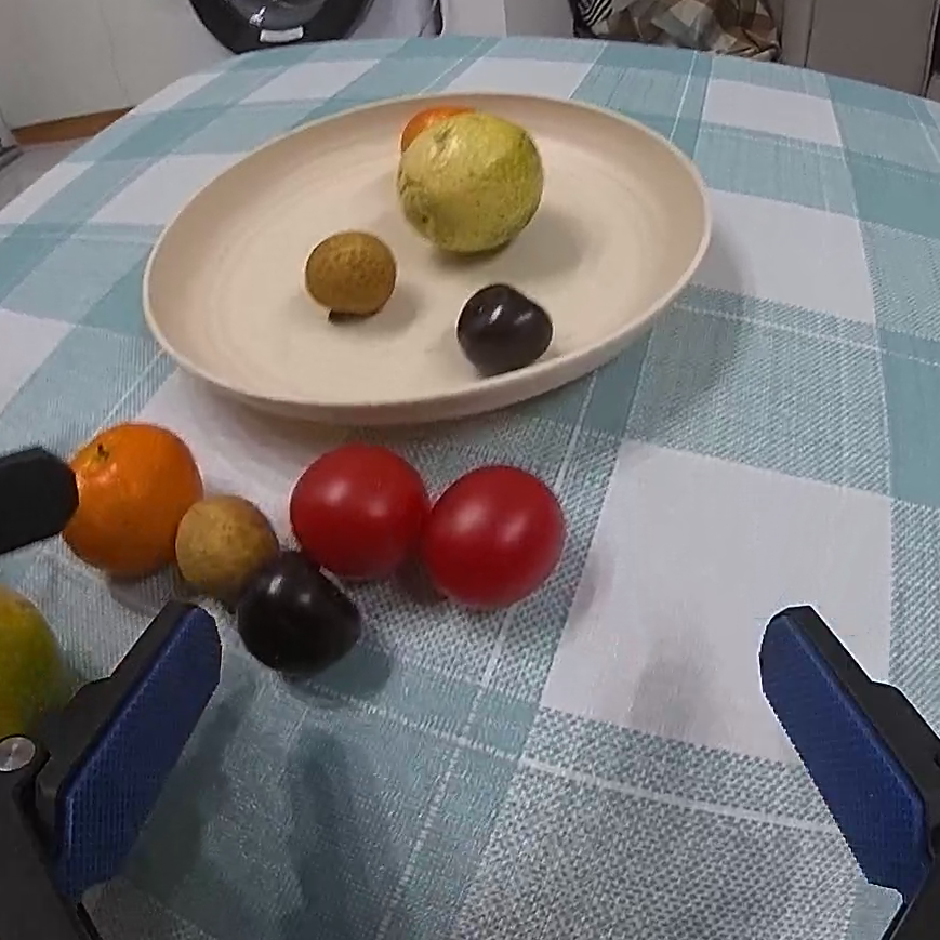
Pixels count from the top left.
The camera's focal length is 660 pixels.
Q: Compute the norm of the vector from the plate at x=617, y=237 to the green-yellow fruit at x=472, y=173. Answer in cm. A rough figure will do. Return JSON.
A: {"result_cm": 6}
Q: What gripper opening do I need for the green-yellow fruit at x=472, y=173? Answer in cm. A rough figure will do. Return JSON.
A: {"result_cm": 5}
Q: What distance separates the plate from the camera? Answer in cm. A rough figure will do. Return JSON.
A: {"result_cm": 23}
